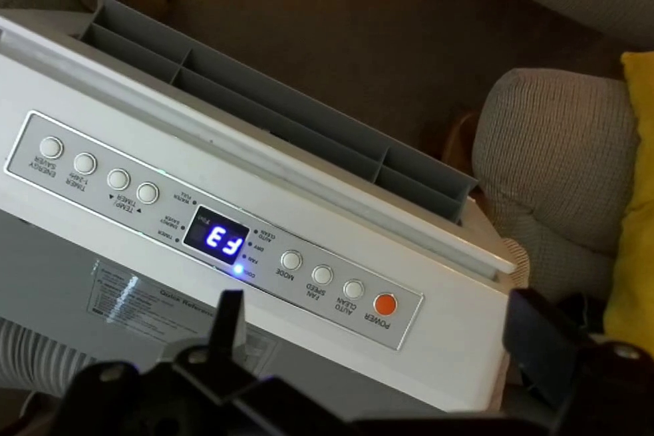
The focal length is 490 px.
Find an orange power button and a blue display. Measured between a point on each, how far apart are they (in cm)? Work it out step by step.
Orange power button: pixel (385, 301), depth ~ 36.1 cm
Blue display: pixel (217, 235), depth ~ 35.3 cm
Gap in the image plane ~ 13.3 cm
Depth gap = 36.1 - 35.3 = 0.8 cm
Total distance = sqrt(gap in the image plane**2 + depth gap**2) = sqrt(13.3**2 + 0.8**2) = 13.3 cm
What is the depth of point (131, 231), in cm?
35.0
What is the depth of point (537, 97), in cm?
65.5
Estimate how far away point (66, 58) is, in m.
0.35
